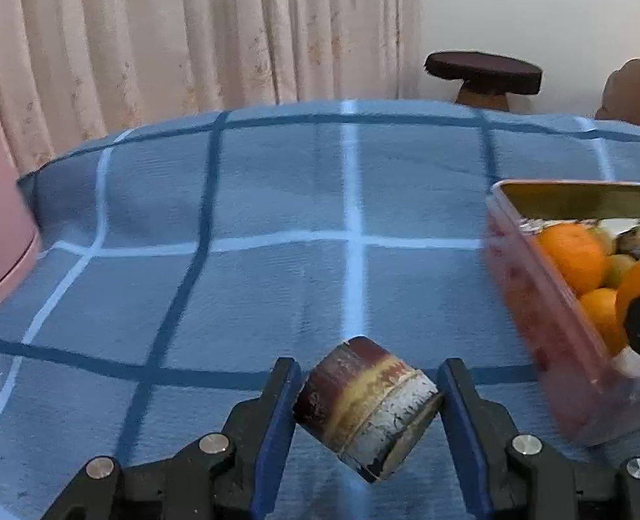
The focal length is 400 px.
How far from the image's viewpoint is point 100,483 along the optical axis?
6.2 centimetres

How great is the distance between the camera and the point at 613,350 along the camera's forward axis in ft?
0.47

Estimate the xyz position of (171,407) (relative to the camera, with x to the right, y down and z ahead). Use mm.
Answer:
(-71, 68, 166)

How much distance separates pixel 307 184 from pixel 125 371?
0.570 feet

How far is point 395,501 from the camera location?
12.4 cm

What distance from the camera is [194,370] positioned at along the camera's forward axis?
183 millimetres

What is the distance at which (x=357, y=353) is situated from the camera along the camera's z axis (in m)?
0.10

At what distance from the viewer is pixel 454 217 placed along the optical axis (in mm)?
259

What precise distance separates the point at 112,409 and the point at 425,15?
2.60m

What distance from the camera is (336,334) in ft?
0.63

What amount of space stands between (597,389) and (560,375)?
2.7 centimetres

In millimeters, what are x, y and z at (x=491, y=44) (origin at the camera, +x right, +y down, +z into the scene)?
(1008, -1334, 1991)

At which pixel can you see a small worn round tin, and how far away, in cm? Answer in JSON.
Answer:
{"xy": [367, 406], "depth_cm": 9.2}

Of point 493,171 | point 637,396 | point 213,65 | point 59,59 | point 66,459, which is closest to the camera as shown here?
point 637,396

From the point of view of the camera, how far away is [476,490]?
65 millimetres

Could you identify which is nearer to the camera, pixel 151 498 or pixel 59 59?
pixel 151 498

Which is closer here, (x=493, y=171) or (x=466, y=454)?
(x=466, y=454)

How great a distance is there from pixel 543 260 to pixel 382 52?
2081mm
